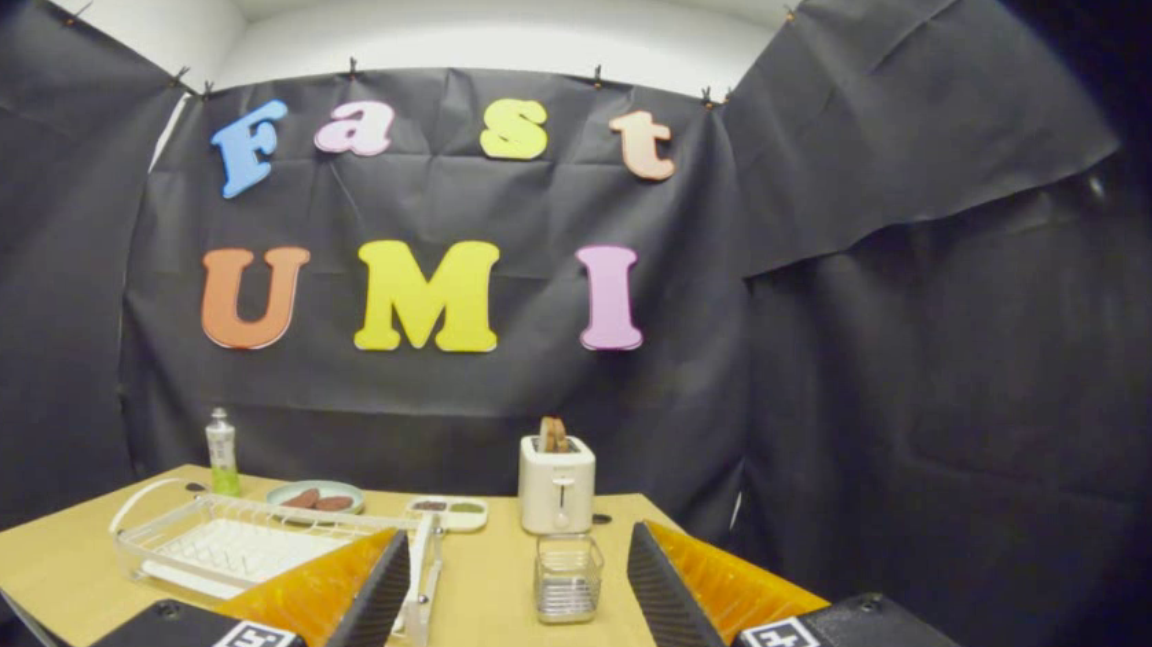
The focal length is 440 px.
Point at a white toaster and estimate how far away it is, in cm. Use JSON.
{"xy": [554, 470], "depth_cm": 72.4}
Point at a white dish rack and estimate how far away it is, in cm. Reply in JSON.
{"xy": [224, 539], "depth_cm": 52.1}
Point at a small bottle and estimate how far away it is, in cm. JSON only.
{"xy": [224, 470], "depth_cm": 76.1}
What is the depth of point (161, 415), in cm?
94.9
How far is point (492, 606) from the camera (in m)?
0.48
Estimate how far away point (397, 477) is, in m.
1.05
